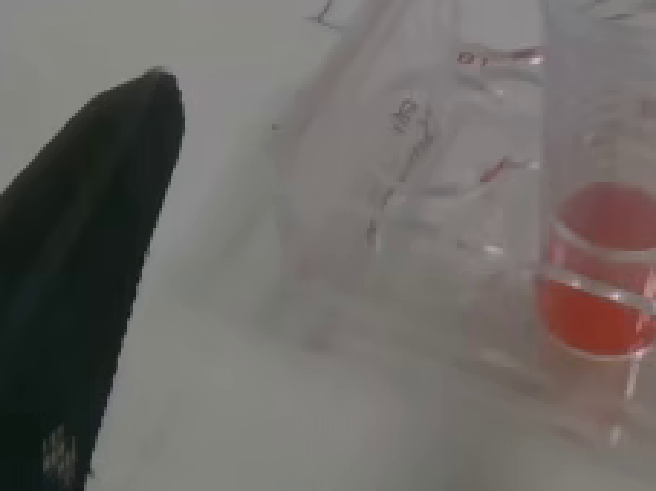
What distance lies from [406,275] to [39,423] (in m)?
0.154

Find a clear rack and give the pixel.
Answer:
(397,122)

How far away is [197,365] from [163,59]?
106mm

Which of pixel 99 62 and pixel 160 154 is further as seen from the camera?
pixel 99 62

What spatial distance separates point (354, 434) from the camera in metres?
0.219

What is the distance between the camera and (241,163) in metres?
0.267

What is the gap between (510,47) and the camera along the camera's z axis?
0.279 metres

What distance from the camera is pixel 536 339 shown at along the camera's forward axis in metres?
0.223

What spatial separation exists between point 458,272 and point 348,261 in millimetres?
30

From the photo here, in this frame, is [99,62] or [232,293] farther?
[99,62]

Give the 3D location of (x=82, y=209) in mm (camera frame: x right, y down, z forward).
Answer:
(-25, -4, 101)

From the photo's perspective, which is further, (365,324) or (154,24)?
(154,24)

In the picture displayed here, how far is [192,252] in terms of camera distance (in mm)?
252

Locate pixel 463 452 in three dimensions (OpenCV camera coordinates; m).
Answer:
(0.031, 0.046, 0.213)

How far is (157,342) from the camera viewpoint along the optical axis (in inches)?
9.40

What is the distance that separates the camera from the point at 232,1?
0.305 m

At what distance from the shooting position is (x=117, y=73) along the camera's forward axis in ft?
0.961

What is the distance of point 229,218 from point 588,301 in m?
0.110
